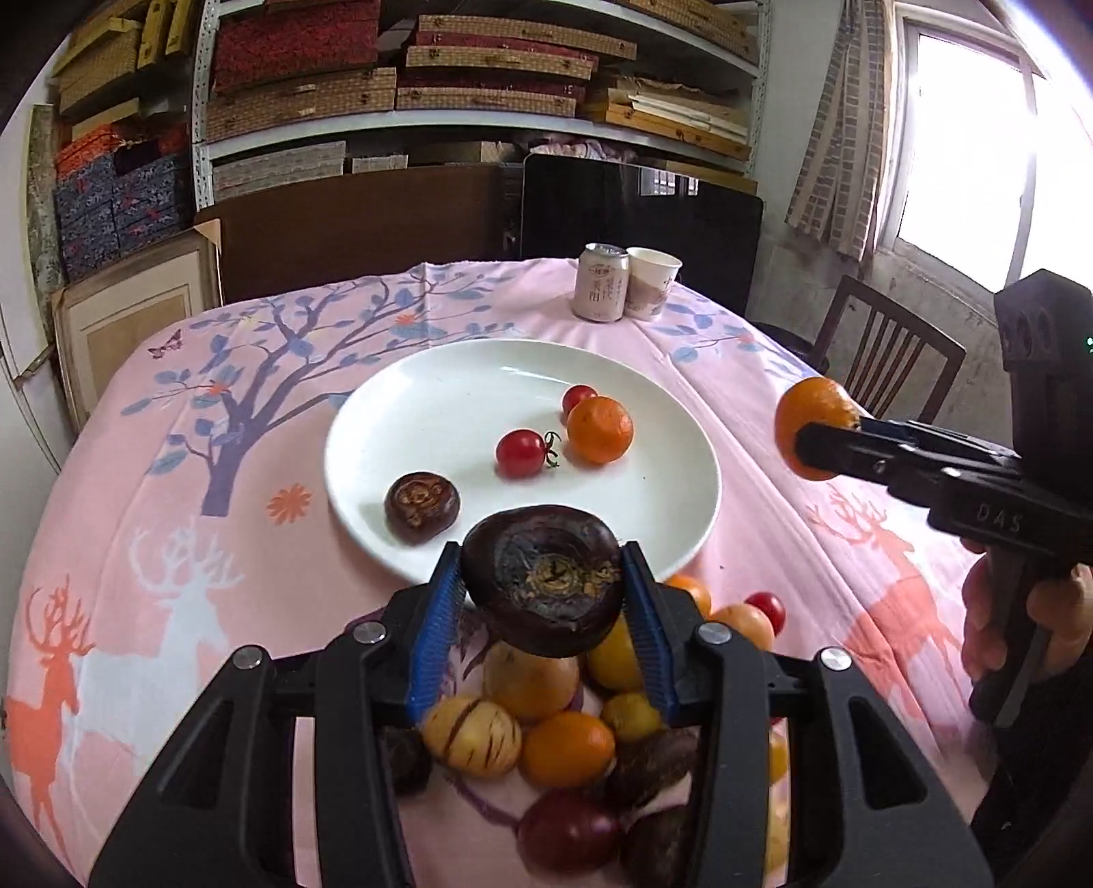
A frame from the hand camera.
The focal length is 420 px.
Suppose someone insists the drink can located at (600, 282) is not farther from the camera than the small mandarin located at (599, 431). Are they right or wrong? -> wrong
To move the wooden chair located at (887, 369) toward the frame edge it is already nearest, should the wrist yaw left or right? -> left
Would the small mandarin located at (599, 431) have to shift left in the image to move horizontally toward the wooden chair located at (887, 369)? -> no
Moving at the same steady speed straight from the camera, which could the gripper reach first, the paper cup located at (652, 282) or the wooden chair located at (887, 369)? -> the paper cup
